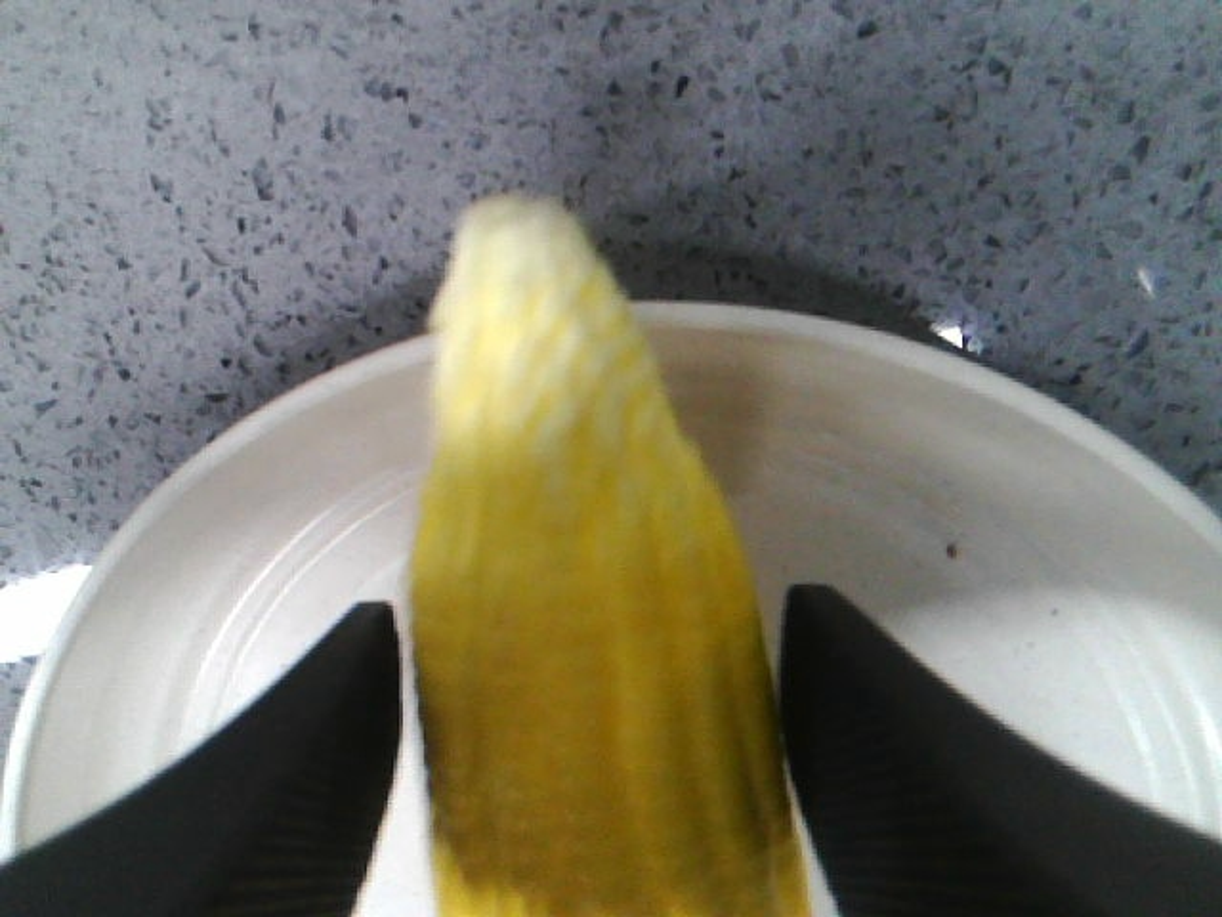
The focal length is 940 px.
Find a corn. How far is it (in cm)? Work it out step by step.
Location: (596, 686)
Endpoints: (410, 579), (741, 548)
Size in pixels = sqrt((741 - 410)^2 + (579 - 548)^2) = 332 px
Real size ≈ 3.9 cm
Depth = focal length * real size / size in pixels = 940 * 3.9 / 332 = 11.0 cm
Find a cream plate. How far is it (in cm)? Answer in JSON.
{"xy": [892, 472], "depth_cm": 13.4}
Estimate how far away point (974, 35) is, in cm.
13.5
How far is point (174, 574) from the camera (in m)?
0.143
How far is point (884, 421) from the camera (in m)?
0.128
